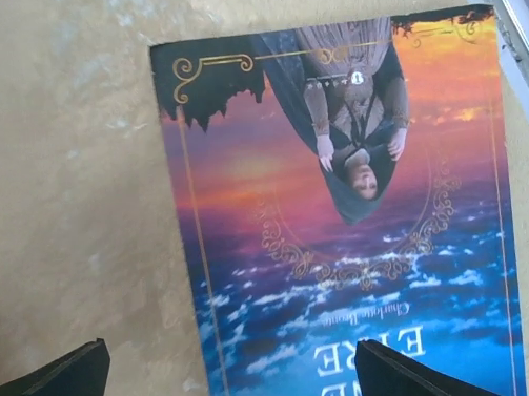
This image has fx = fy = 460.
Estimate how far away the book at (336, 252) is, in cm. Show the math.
Physical size ≈ 14.4 cm
Edges: (189, 271), (512, 231)
Size in the image = √((512 - 189)² + (271 - 231)²) = 325 px
Distance = focal length × physical size / size in the image = 460 × 14.4 / 325 = 20.4 cm
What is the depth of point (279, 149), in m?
0.19
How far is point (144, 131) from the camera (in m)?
0.21
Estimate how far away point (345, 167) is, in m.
0.19
